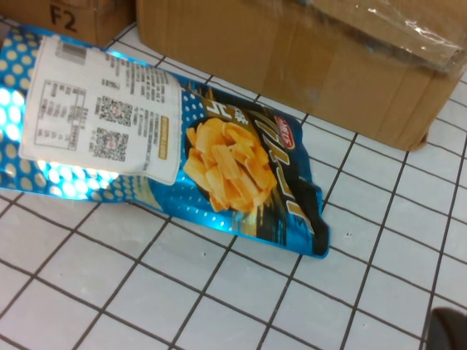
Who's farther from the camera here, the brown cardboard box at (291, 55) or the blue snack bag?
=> brown cardboard box
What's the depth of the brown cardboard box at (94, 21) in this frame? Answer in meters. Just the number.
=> 0.435
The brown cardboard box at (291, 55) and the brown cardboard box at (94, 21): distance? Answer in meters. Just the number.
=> 0.173
